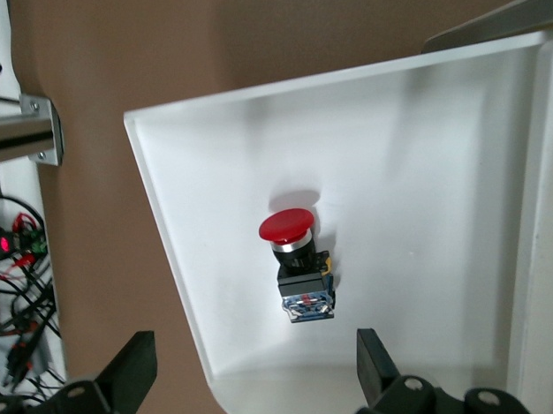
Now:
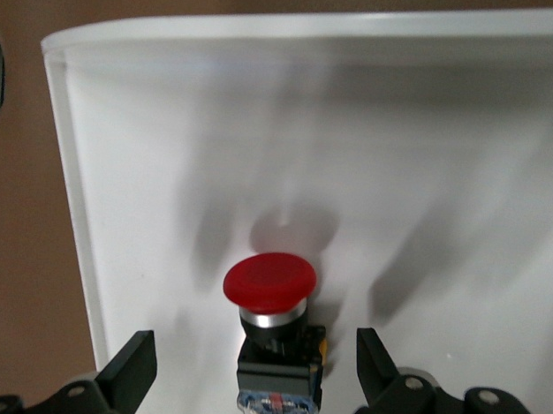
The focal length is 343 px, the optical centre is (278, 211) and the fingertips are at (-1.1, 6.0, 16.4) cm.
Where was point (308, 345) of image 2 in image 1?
[319, 262]
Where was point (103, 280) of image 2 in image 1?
[180, 254]
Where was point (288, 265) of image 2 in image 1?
[295, 213]
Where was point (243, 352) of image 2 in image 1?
[279, 274]
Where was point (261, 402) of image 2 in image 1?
[297, 303]
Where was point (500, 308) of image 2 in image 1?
[434, 216]
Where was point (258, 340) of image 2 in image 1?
[286, 261]
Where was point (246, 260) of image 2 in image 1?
[270, 217]
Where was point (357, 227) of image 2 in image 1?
[333, 183]
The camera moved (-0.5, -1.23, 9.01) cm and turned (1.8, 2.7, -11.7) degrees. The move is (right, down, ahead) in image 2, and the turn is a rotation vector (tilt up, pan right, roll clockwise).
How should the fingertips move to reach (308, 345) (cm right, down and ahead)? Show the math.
In image 1: (319, 262)
Lens distortion: small
Without the rotation = (319, 262) rotated by (-1.8, -2.7, 11.7) degrees = (291, 278)
Disparity in y = 278 - 345 = -67 px
Pixels from centre = 278 - 211 = 67 px
Depth = (focal length × move down - pixels from centre × move ahead) / disparity = (343 × (-1.23) - 67 × 9.01) / (-67) = (-421.89 - 603.67) / (-67) = -1025.56 / (-67) = 15.3 cm
Right of the camera = (x - centre x) × depth / focal length = (308 - 278) × 15.3 / 343 = 1.3 cm
Down from the camera = (y - centre y) × depth / focal length = (345 - 211) × 15.3 / 343 = 6.0 cm
From the fingertips = (right, down, depth) - fingertips = (1.3, 6.0, 15.3) - (-1.1, 6.0, 16.4) = (2.4, 0.0, -1.1) cm
Would closing now pinch that exact spot? maybe
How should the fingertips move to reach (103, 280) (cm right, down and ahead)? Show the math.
In image 1: (180, 254)
Lens distortion: small
Without the rotation = (180, 254) rotated by (-1.8, -2.7, 11.7) degrees = (154, 243)
Disparity in x = 154 - 103 = 51 px
Pixels from centre = 154 - 278 = -124 px
Depth = (focal length × move right - pixels from centre × move ahead) / disparity = (343 × (-0.5) - (-124) × 9.01) / 51 = (-171.5 - (-1117.24)) / 51 = 945.74 / 51 = 18.5 cm
Right of the camera = (x - centre x) × depth / focal length = (103 - 278) × 18.5 / 343 = -9.4 cm
Down from the camera = (y - centre y) × depth / focal length = (280 - 211) × 18.5 / 343 = 3.7 cm
From the fingertips = (right, down, depth) - fingertips = (-9.4, 3.7, 18.5) - (-1.1, 6.0, 16.4) = (-8.3, -2.3, 2.1) cm
Would closing now pinch that exact spot? no
